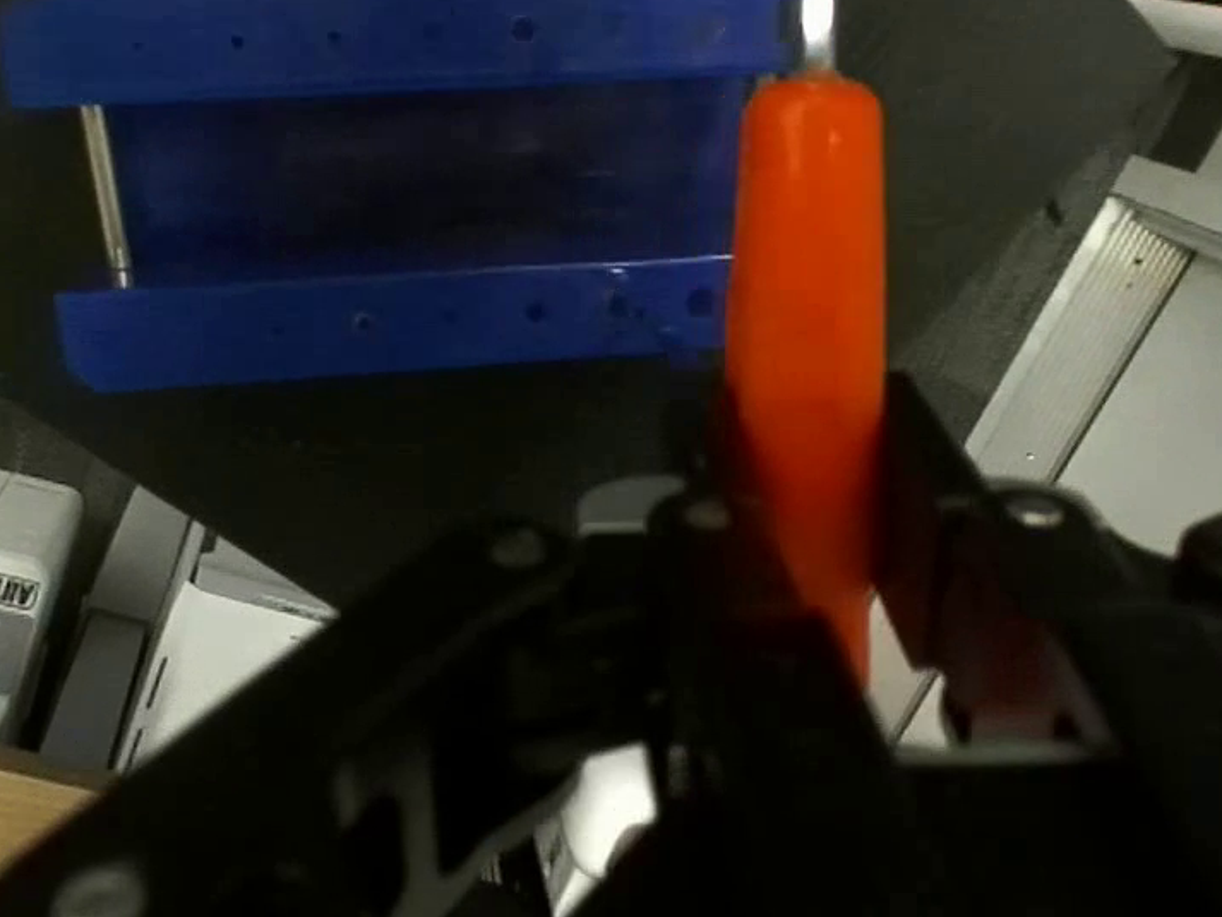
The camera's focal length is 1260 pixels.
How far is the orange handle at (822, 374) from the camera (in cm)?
15.6
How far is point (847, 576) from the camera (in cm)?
15.2
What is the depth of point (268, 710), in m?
0.10
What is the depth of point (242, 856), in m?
0.08
